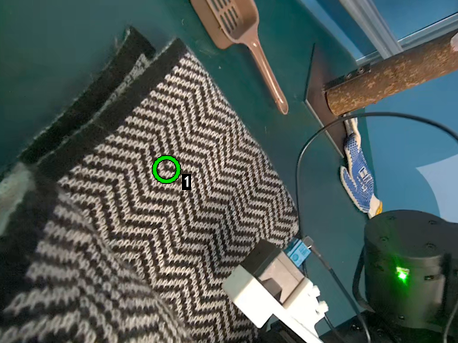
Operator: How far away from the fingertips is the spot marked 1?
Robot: 14.7 cm
